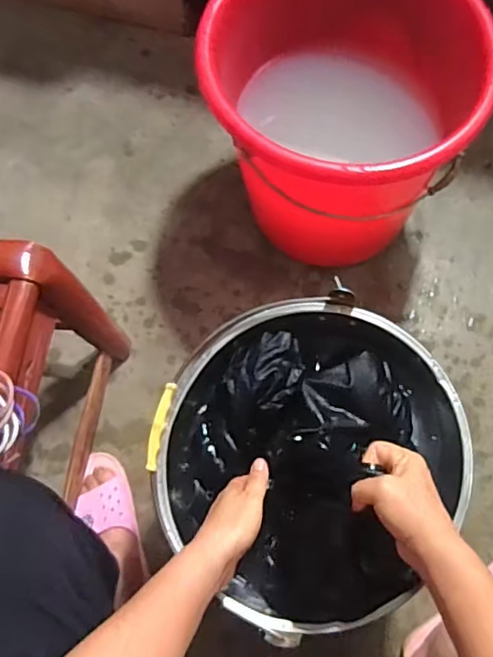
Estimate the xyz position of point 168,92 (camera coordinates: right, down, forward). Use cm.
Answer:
(-14.4, -45.0, 105.6)

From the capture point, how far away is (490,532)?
2.508 feet

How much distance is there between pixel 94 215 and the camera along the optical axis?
993 mm

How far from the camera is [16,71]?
106.6 centimetres

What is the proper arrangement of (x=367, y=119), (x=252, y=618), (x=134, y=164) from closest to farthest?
(x=252, y=618) → (x=367, y=119) → (x=134, y=164)

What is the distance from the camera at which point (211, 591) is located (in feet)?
1.454

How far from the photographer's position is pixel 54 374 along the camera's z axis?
90.5 centimetres

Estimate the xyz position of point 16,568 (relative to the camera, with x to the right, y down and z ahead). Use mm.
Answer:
(-156, 165, 380)

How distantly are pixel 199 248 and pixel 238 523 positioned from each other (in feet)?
1.826

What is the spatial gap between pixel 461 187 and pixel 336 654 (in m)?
0.789

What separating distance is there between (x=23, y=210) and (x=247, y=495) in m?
0.731

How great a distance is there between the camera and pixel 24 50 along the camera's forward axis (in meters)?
1.061

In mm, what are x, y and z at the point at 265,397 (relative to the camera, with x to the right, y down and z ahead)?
(23, 76, 585)

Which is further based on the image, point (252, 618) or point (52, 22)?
point (52, 22)

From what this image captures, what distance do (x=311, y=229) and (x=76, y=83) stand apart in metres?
0.539

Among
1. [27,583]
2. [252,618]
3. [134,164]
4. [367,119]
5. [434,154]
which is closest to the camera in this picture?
[27,583]

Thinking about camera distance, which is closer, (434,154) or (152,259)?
(434,154)

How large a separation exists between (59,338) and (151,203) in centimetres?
29.2

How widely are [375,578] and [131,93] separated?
3.094 feet

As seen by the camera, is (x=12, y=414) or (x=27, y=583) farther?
(x=12, y=414)

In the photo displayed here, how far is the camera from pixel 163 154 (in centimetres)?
102.8

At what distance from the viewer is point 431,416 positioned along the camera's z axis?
60.6cm

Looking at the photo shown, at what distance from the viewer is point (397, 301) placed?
0.891 m
